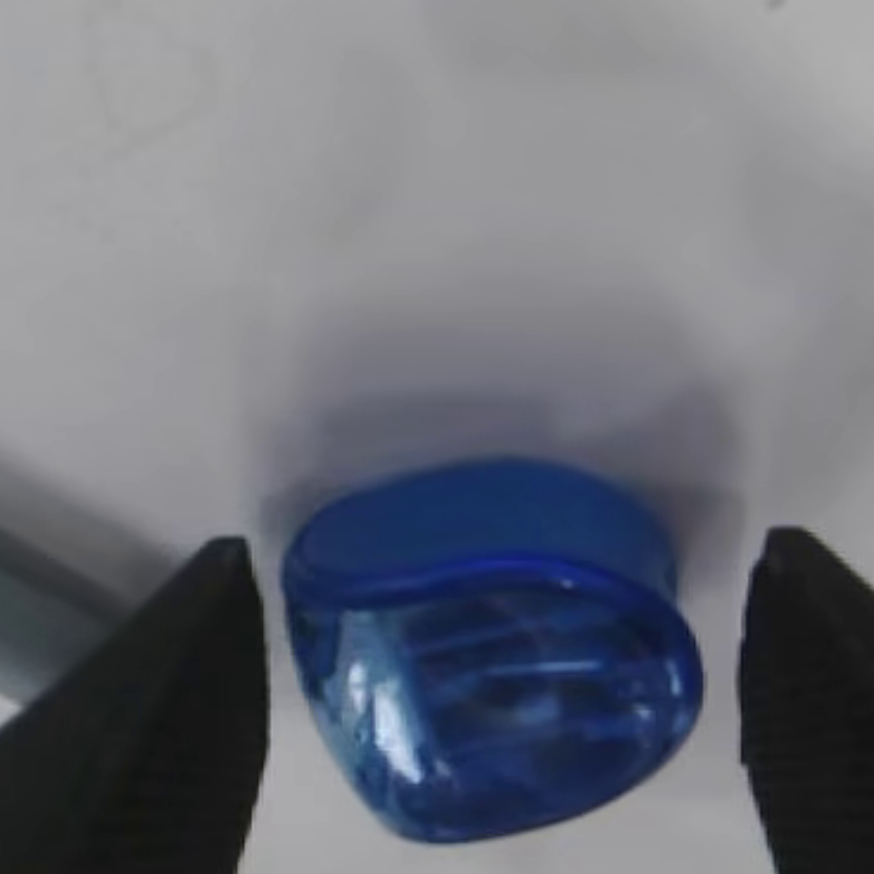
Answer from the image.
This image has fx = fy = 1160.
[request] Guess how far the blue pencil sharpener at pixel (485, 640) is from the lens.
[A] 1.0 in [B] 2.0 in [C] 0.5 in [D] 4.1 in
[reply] [D] 4.1 in
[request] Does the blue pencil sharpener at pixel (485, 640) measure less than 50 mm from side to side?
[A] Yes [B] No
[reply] [A] Yes
